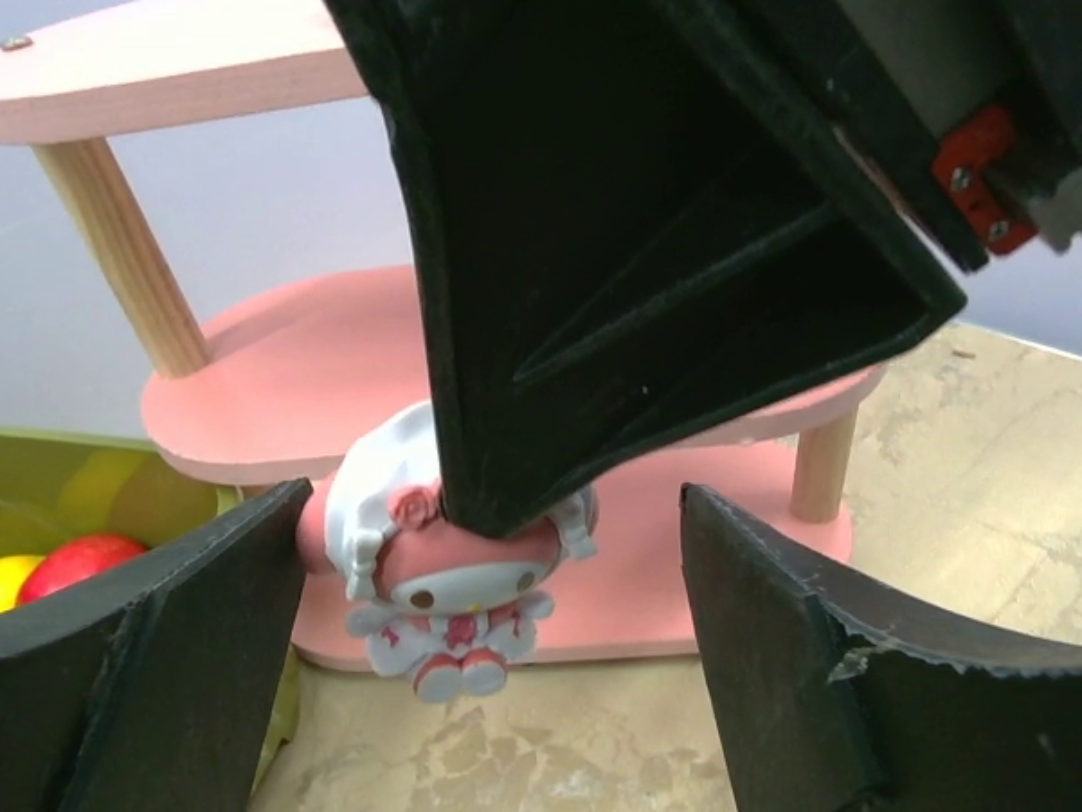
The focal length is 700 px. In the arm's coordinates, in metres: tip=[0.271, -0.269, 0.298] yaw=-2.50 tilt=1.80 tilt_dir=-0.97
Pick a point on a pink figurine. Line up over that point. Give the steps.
Pink figurine: at (452, 613)
Going straight down, the gripper lands at: (519, 598)
Error right in the picture ≈ -0.008 m
Error up in the picture ≈ -0.024 m
Picture right, in the arm's axes = (cos(yaw), sin(yaw)) = (cos(-2.50), sin(-2.50)) = (-0.801, -0.598)
Picture up, in the arm's axes = (-sin(yaw), cos(yaw)) = (0.598, -0.801)
Move = error right · picture right + error up · picture up = -0.008 · (-0.801, -0.598) + (-0.024) · (0.598, -0.801) = (-0.008, 0.024) m
Target = tip + move = (0.271, -0.269) + (-0.008, 0.024) = (0.263, -0.245) m
Length of the move = √((-0.008)² + 0.024²) = 0.025 m
Lined up before the move (within 0.02 m)? 0.025 ≥ 0.02, so no
